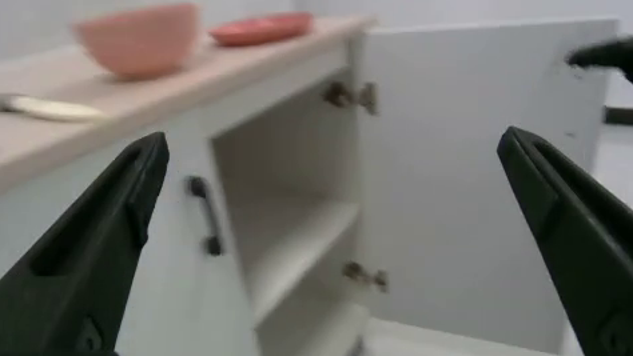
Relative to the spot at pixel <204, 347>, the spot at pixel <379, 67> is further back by 251 mm.
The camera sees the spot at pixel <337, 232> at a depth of 908 mm.
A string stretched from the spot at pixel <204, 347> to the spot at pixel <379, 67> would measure 551 mm.
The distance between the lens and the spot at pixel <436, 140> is 813 mm.
